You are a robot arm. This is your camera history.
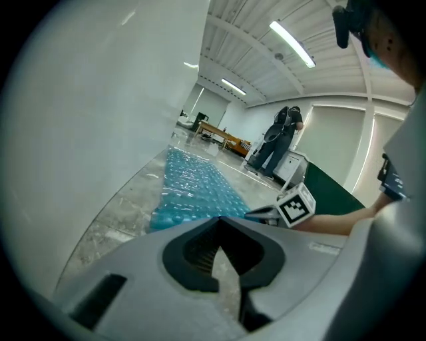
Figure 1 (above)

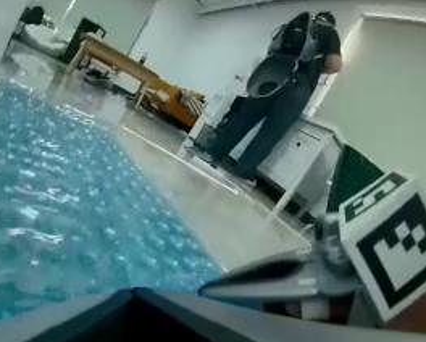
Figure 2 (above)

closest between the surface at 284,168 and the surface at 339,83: The surface at 284,168.
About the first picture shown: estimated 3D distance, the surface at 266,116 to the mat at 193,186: 15 ft.
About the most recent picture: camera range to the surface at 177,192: 2 ft.
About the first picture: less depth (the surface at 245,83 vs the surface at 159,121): The surface at 159,121.
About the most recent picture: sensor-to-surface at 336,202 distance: 6 ft.
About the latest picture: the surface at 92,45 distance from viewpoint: 7 ft.
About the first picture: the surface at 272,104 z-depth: 12 ft.
